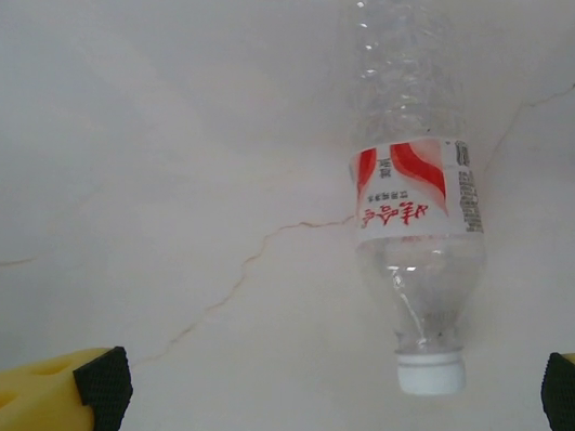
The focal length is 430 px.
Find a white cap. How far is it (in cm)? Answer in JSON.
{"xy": [425, 375], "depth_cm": 19.7}
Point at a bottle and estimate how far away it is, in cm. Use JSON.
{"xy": [420, 251], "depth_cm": 19.4}
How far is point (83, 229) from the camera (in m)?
0.280
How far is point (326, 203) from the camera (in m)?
0.265
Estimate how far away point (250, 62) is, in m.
0.293
